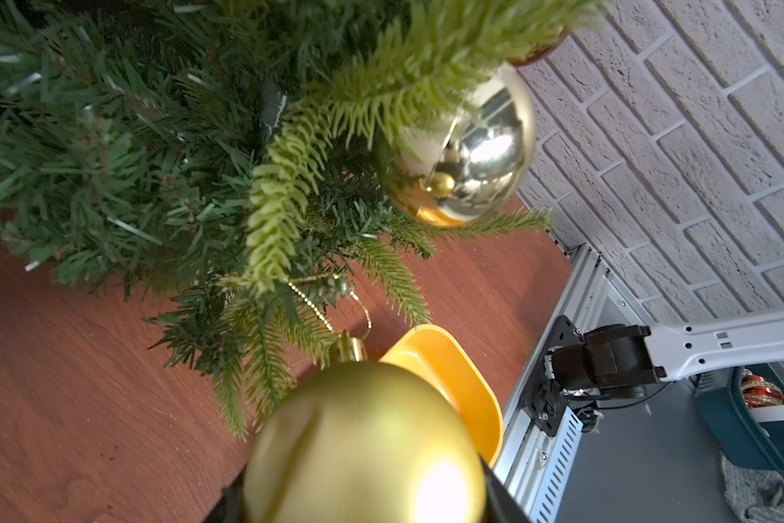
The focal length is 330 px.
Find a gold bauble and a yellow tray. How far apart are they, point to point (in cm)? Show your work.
Gold bauble: pixel (362, 481), depth: about 6.3 cm
Yellow tray: pixel (428, 352), depth: about 42.9 cm
Gap in the image plane: about 10.0 cm
Depth gap = 42.9 - 6.3 = 36.6 cm
Total distance = sqrt(gap in the image plane^2 + depth gap^2) = sqrt(10.0^2 + 36.6^2) = 37.9 cm
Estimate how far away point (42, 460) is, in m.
0.26
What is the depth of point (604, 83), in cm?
55.7
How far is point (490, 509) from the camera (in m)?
0.07
